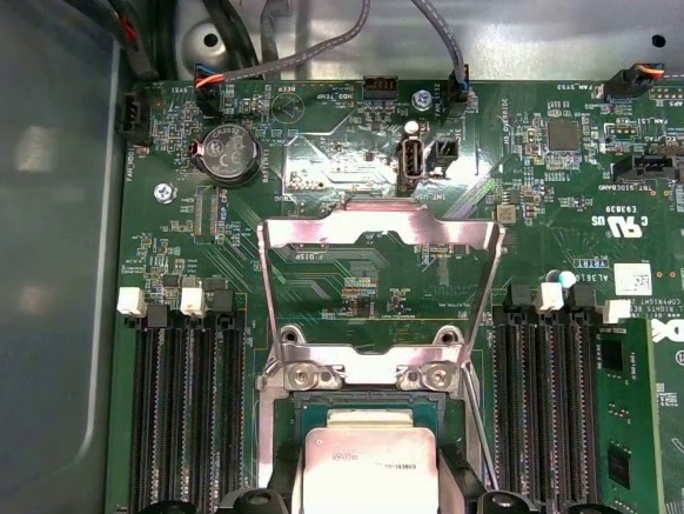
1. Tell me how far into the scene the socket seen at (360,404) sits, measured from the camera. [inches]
6.0
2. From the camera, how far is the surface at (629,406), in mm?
137
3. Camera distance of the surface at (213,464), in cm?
15.6
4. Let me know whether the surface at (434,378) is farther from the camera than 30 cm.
no
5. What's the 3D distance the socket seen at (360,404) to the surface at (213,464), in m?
0.054
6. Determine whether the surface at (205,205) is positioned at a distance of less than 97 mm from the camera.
no
